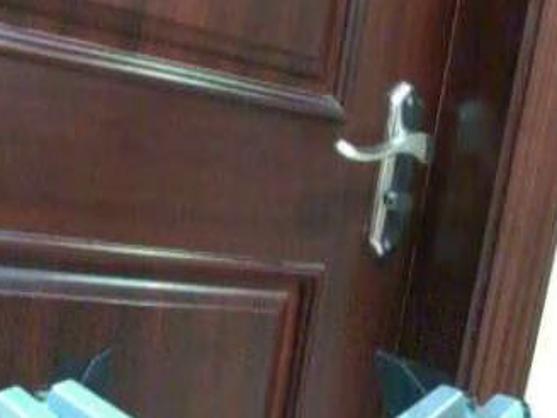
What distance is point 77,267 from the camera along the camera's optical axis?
537 millimetres

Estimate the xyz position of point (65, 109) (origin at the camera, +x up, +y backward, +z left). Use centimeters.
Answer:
(7.1, -50.6, 20.1)

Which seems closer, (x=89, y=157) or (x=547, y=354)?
(x=89, y=157)

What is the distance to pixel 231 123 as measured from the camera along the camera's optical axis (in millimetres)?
574

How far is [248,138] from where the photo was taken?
0.585 meters

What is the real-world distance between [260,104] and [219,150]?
56 millimetres

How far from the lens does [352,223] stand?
2.147ft

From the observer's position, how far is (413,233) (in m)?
0.679

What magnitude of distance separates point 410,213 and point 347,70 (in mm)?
152

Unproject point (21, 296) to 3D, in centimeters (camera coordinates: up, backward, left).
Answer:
(-6.4, -52.1, 25.0)

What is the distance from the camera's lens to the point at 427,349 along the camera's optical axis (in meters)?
0.662

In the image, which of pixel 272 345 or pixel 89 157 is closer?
pixel 89 157

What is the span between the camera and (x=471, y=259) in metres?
0.624

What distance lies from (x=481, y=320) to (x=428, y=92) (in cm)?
19.8

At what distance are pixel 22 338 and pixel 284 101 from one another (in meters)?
0.322

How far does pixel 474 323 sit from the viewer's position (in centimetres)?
61.7

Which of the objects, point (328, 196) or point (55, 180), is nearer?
point (55, 180)

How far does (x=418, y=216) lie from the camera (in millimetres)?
675

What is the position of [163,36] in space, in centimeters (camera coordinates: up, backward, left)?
(12.7, -53.2, 11.2)

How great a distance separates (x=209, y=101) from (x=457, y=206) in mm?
289

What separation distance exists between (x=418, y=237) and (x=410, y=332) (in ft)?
0.281
